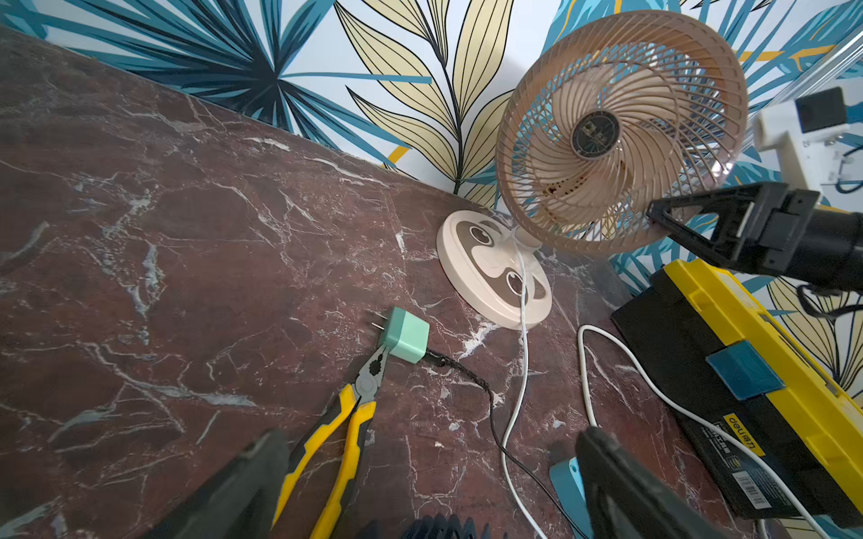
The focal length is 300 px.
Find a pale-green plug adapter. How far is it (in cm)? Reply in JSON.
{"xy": [406, 333], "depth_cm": 30.9}
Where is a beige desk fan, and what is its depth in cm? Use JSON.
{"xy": [621, 131], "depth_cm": 35.0}
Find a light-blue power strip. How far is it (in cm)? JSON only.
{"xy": [567, 480], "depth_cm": 31.0}
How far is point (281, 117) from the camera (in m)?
0.46
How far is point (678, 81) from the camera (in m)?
0.32
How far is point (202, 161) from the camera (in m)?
0.34
